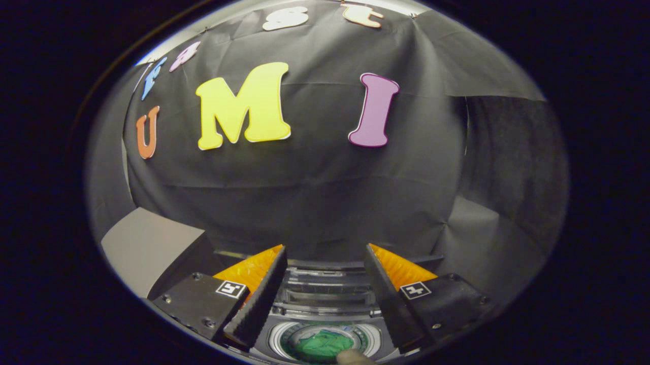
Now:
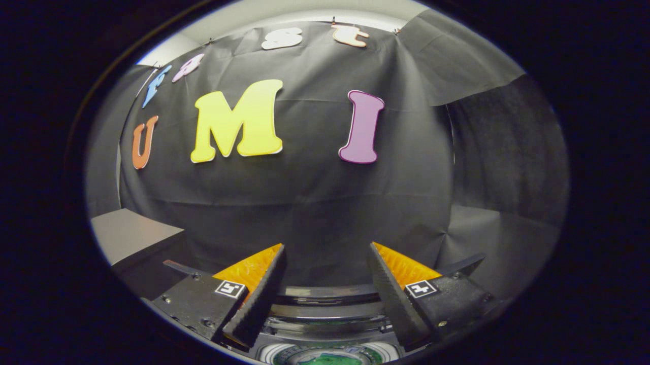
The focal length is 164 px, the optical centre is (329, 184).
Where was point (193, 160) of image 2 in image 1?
[200, 147]
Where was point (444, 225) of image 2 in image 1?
[445, 215]
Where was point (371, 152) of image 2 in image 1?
[382, 136]
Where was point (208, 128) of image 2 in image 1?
[213, 115]
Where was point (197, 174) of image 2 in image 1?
[206, 160]
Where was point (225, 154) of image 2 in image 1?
[233, 140]
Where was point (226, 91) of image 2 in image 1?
[228, 76]
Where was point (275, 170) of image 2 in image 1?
[284, 154]
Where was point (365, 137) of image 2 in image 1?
[376, 121]
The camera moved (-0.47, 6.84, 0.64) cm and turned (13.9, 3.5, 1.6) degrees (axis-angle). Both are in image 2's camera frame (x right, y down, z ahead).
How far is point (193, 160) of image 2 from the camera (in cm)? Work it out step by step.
Same point in image 1: (200, 147)
Lens distortion: too large to triangulate
Depth by eye: about 43.1 cm
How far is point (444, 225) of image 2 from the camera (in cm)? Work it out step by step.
Same point in image 1: (445, 215)
Lens distortion: too large to triangulate
Depth by eye: about 48.8 cm
